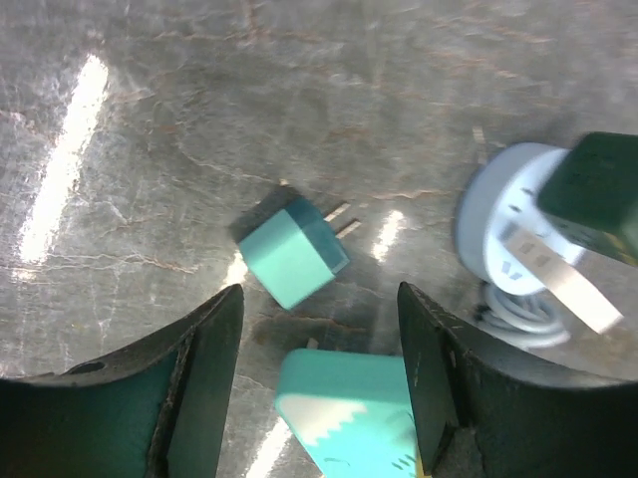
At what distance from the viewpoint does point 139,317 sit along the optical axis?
20.3 centimetres

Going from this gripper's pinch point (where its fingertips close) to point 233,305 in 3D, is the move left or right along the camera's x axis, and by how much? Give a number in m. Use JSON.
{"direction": "left", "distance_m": 0.029}

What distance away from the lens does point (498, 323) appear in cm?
28.0

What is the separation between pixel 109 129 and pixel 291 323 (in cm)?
14.3

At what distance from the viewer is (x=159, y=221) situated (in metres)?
0.189

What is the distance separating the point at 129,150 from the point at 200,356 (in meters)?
0.117

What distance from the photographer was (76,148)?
0.540 ft

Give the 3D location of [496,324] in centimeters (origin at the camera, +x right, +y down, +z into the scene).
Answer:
(12.4, 6.0, 28.1)

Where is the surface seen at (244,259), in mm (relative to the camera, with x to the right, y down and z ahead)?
(-39, 9, 191)

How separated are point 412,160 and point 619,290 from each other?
0.293m

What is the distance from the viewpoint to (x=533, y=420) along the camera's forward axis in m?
0.054

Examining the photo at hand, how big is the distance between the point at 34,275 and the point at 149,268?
48 mm

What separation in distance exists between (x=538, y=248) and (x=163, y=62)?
20.9 cm

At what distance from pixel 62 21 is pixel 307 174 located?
0.394ft

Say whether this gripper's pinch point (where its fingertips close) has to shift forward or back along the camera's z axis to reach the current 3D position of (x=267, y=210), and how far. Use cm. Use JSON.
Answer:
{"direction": "forward", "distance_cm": 5.9}

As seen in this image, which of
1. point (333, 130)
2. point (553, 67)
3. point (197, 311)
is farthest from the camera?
point (553, 67)

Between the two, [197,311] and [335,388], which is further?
[335,388]

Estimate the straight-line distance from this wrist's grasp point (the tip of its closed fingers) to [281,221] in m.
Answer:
0.057

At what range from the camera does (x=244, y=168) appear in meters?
0.195

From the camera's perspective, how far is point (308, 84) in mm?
192

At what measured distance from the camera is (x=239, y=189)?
7.80 inches

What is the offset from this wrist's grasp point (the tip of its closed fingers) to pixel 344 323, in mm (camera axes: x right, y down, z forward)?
(15, 36, 108)

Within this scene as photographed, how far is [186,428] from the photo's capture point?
0.087m

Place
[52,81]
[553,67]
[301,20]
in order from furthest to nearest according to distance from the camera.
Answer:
[553,67]
[301,20]
[52,81]

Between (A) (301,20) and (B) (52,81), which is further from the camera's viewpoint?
(A) (301,20)

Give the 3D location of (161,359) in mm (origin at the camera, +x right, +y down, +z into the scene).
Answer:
(-32, 23, 76)

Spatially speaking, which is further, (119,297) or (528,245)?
(528,245)
